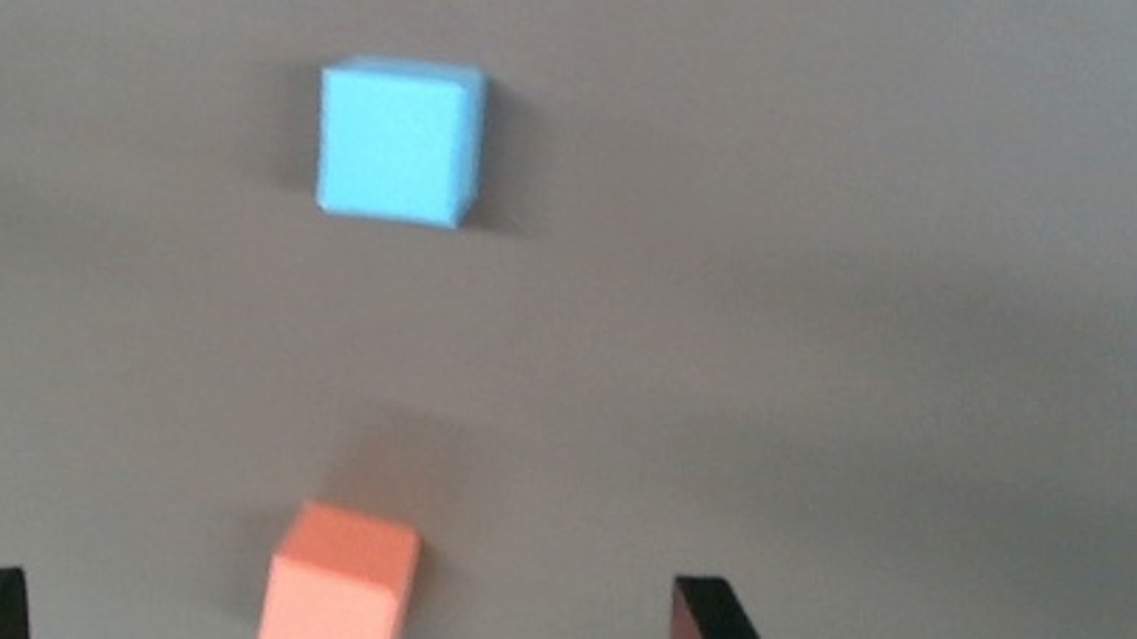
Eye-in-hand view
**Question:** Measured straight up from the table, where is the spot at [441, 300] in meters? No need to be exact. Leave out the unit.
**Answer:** 0.00

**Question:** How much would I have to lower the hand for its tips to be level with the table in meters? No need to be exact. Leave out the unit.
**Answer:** 0.36

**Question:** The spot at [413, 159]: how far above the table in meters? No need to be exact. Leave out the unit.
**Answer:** 0.07

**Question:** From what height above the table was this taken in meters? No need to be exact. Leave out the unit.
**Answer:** 0.51

